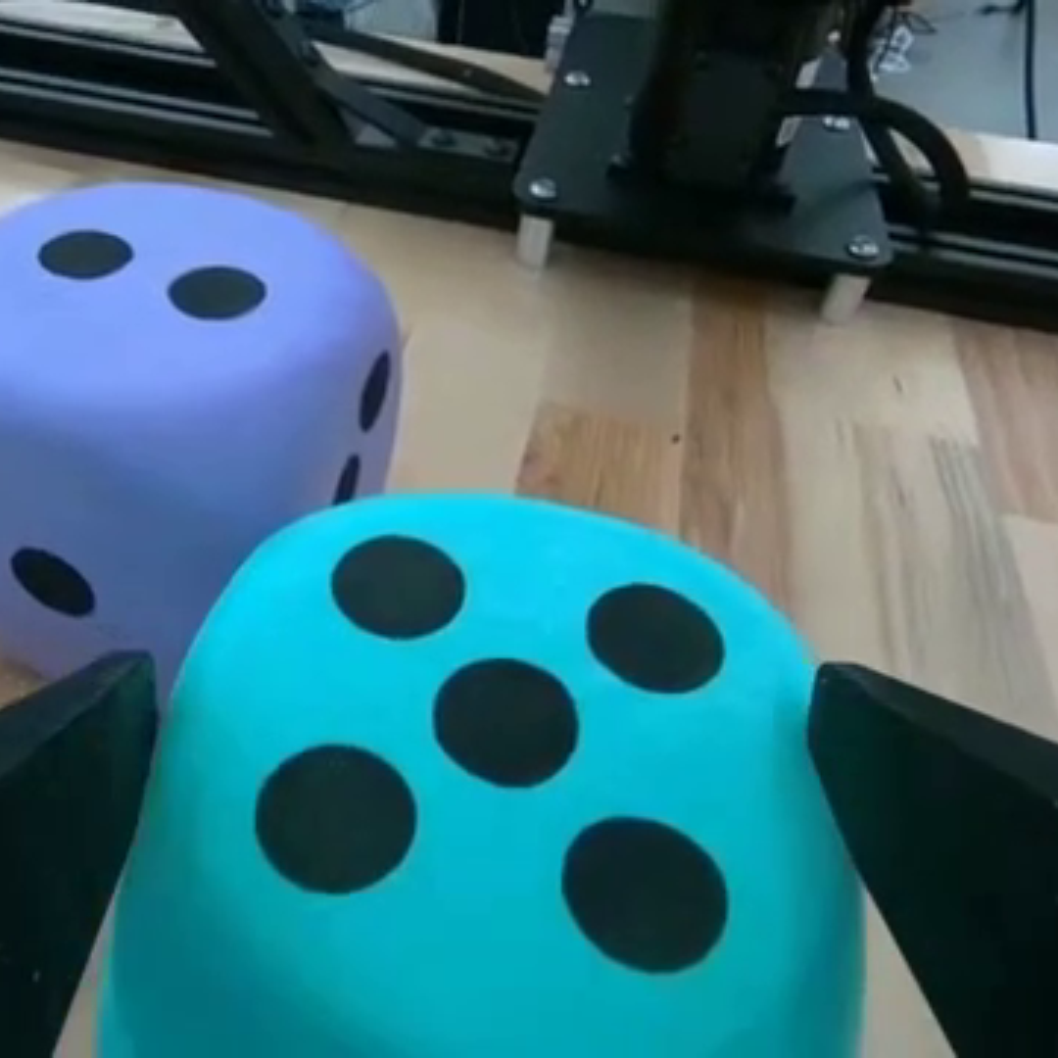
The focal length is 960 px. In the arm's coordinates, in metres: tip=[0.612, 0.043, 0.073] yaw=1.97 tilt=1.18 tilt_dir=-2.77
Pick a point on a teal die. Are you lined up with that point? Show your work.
Teal die: at (483, 792)
Where the gripper would land if lowered straight down: (487, 693)
Gap right in the image ≈ -0.001 m
Gap up in the image ≈ -0.012 m
Image right, in the arm's axes = (cos(yaw), sin(yaw)) = (cos(1.97), sin(1.97)) = (-0.389, 0.921)
Image up, in the arm's axes = (-sin(yaw), cos(yaw)) = (-0.921, -0.389)
Move = gap right × image right + gap up × image up = -0.001 × (-0.389, 0.921) + (-0.012) × (-0.921, -0.389) = (0.011, 0.004) m
Target = tip + move = (0.612, 0.043) + (0.011, 0.004) = (0.623, 0.047) m
Length of the move = √(0.011² + 0.004²) = 0.012 m
Lined up (within 0.02 m)? 0.012 < 0.02, so yes
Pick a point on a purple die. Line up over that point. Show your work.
Purple die: at (127, 398)
Where the gripper would land if lowered straight down: (487, 693)
Gap right in the image ≈ -0.054 m
Gap up in the image ≈ 0.061 m
Image right, in the arm's axes = (cos(yaw), sin(yaw)) = (cos(1.97), sin(1.97)) = (-0.389, 0.921)
Image up, in the arm's axes = (-sin(yaw), cos(yaw)) = (-0.921, -0.389)
Move = gap right × image right + gap up × image up = -0.054 × (-0.389, 0.921) + 0.061 × (-0.921, -0.389) = (-0.035, -0.073) m
Target = tip + move = (0.612, 0.043) + (-0.035, -0.073) = (0.577, -0.030) m
Length of the move = √((-0.035)² + (-0.073)²) = 0.081 m
Lined up before the move (within 0.02 m)? 0.081 ≥ 0.02, so no
